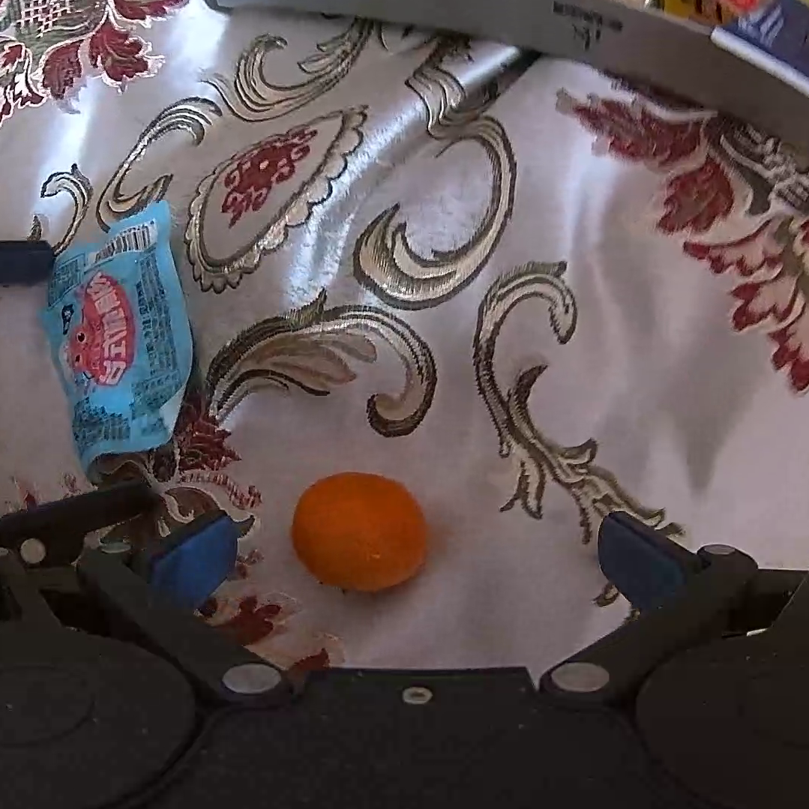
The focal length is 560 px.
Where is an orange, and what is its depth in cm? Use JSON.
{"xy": [358, 529], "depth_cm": 14.6}
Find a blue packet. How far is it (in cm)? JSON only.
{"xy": [117, 323], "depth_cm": 17.6}
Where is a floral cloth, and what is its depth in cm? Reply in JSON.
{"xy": [542, 293], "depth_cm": 16.4}
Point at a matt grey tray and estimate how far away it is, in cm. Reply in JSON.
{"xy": [658, 49], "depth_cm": 15.3}
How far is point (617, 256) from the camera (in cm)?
16.2
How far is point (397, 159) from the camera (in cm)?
17.0
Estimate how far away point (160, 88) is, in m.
0.21
